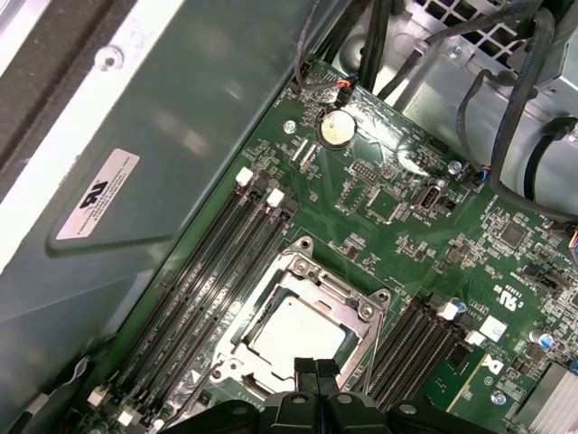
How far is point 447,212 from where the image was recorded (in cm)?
21.2

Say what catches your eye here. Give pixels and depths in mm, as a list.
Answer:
- motherboard (397, 227): 212 mm
- cpu cover (336, 291): 206 mm
- case wall (200, 108): 129 mm

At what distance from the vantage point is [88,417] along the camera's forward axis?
0.21 metres

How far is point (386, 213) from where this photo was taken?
0.21 metres

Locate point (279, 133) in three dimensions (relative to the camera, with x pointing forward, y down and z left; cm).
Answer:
(21.2, -5.2, 0.6)

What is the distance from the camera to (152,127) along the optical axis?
10.6cm

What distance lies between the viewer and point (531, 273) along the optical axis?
21.1 cm

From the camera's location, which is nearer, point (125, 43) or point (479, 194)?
point (125, 43)

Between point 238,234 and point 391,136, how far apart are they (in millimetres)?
107

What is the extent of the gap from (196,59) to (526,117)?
0.711ft

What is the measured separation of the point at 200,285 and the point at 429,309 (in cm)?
13.1

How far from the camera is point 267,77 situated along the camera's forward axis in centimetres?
18.0

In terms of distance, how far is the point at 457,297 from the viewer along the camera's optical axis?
0.696 feet

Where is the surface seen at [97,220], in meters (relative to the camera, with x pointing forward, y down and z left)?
(0.110, -0.001, 0.059)

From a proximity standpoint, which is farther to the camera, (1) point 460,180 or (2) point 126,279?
(1) point 460,180

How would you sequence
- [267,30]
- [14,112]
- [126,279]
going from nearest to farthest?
[14,112] < [267,30] < [126,279]

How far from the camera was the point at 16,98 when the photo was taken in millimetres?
62
